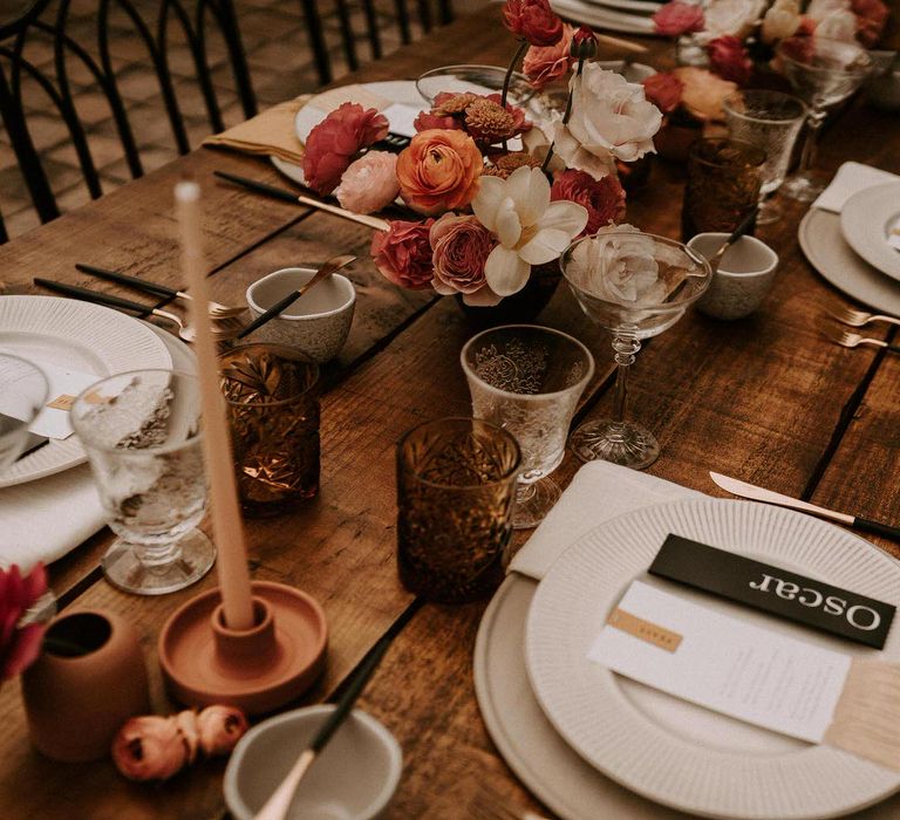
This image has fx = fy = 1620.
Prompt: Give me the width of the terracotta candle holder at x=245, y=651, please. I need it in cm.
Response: 11.2 cm

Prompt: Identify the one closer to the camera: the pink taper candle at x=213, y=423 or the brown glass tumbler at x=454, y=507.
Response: the pink taper candle

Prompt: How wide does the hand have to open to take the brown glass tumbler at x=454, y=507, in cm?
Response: 8.0 cm

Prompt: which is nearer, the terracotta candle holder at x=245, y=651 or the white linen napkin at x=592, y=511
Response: the terracotta candle holder

